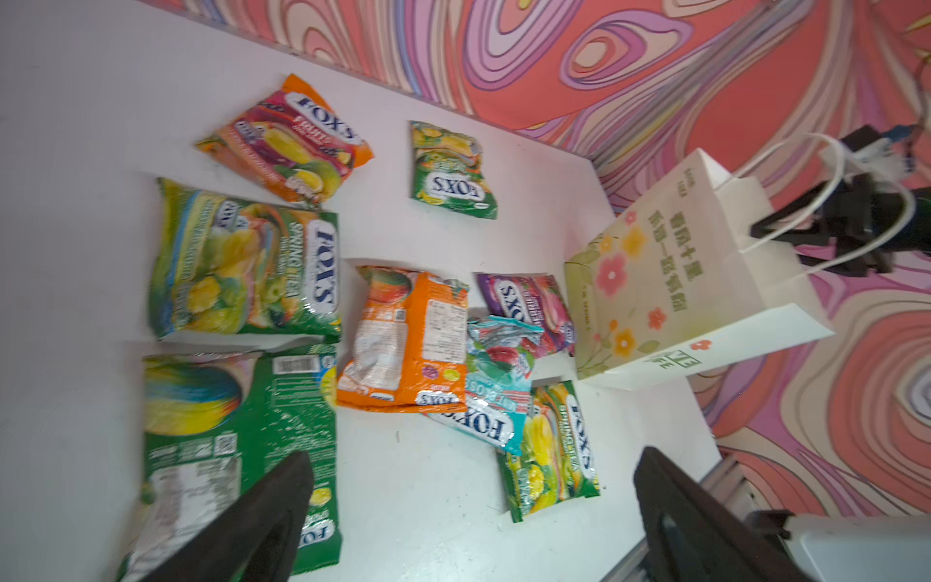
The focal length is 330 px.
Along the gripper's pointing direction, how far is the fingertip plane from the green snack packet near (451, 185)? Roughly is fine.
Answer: 17 inches
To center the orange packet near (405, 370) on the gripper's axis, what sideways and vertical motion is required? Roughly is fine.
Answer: 2 inches to the left, 5 inches down
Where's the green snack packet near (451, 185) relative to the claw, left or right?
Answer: Left
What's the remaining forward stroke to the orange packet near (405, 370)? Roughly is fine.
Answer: 8 inches
